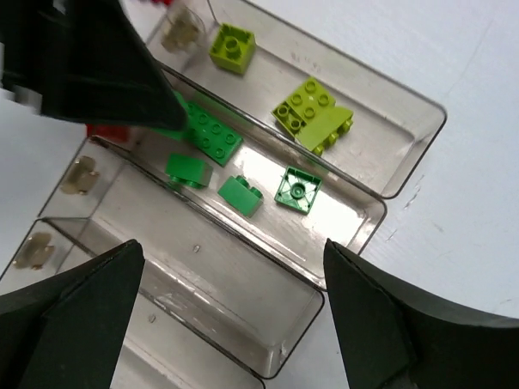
Which way, rightward or leftward in the camera's view, must the small green lego located at (245, 197) be slid to knock into the yellow-green lego located at (333, 122)?
rightward
If my eyes are on the yellow-green lego located at (333, 122) and I'm where the camera is, should I glance right or left to spot the small green lego located at (245, 197)?
left
